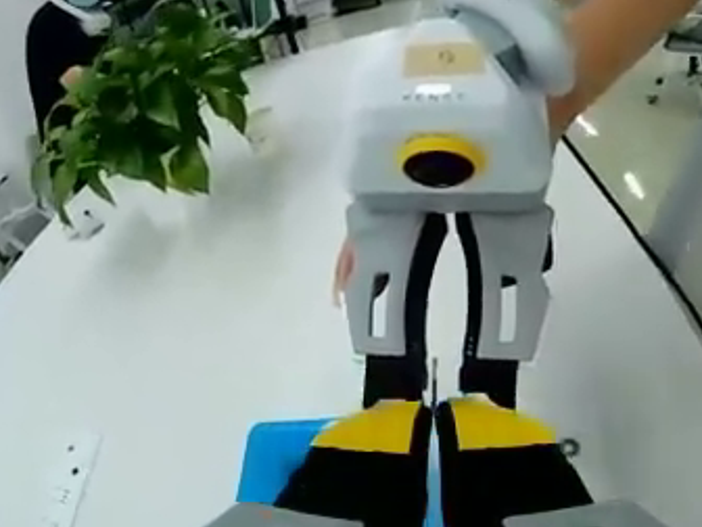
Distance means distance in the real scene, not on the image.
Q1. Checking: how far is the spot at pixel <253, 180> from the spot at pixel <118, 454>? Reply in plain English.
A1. Roughly 51.8cm.

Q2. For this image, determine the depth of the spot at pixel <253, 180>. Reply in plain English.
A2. It's 75.7cm away.

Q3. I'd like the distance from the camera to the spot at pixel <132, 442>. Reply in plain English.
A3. Roughly 37.8cm from the viewpoint.

